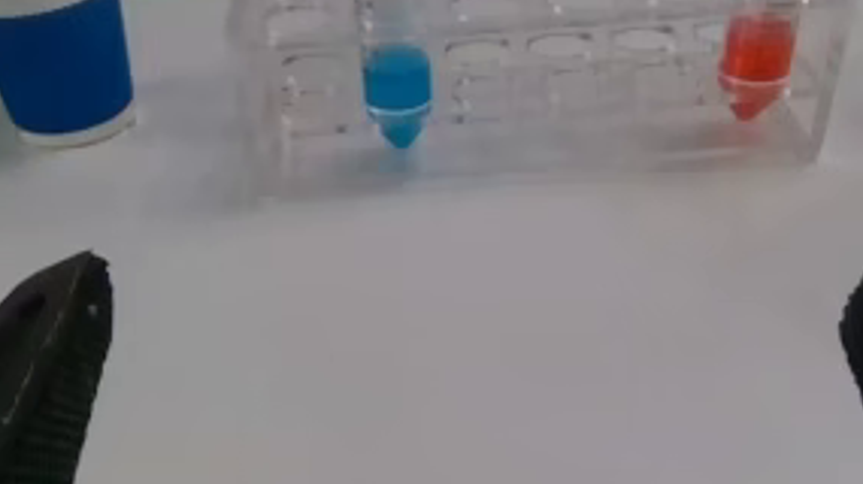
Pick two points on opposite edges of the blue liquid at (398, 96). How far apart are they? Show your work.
Real size: about 4.2 cm
Opposite edges: (398, 43), (398, 146)
Size in the image = 146 - 43 = 103 px
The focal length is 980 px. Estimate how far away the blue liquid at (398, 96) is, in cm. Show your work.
Distance from the camera = focal length * real size / size in the image = 980 * 4.2 / 103 = 40.0 cm
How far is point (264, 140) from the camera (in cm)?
40.7
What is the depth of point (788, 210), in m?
0.382
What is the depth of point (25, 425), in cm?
9.1
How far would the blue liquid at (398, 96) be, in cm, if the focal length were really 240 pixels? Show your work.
Distance from the camera = focal length * real size / size in the image = 240 * 4.2 / 103 = 9.8 cm
